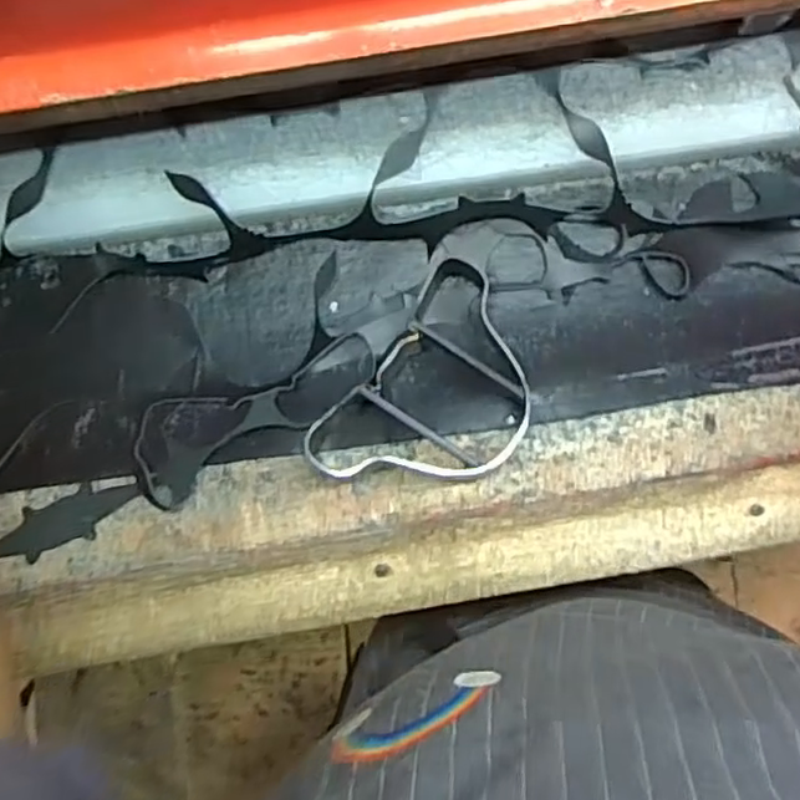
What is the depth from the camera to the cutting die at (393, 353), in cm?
46.1
